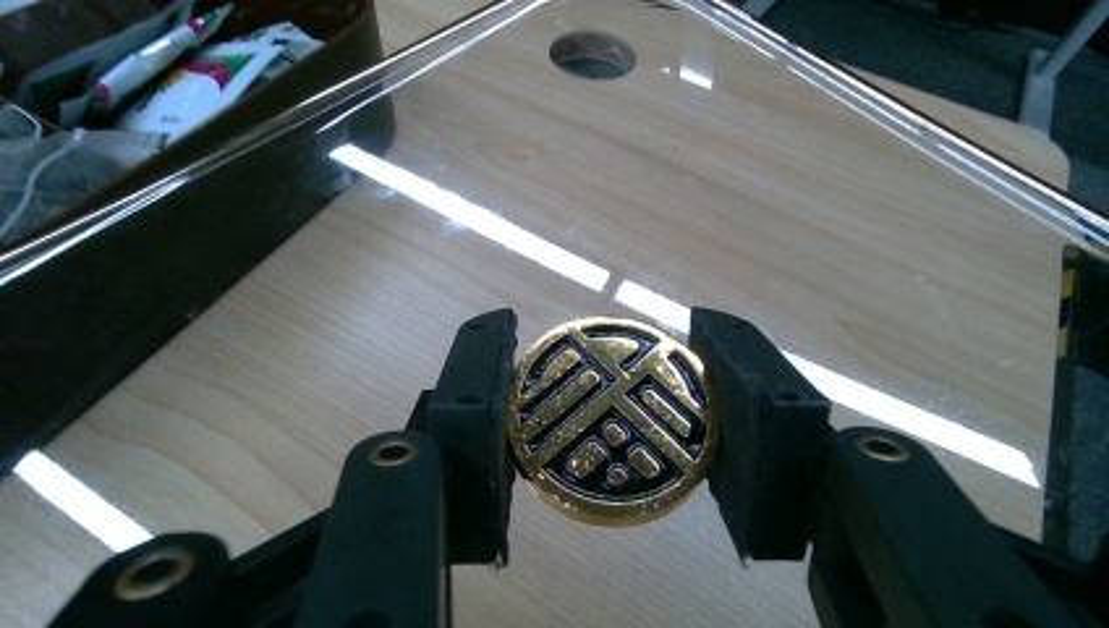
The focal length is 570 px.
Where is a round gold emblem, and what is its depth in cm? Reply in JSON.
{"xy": [610, 419], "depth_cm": 8.4}
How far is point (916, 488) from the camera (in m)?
0.060
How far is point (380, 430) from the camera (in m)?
0.191
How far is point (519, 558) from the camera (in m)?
0.171
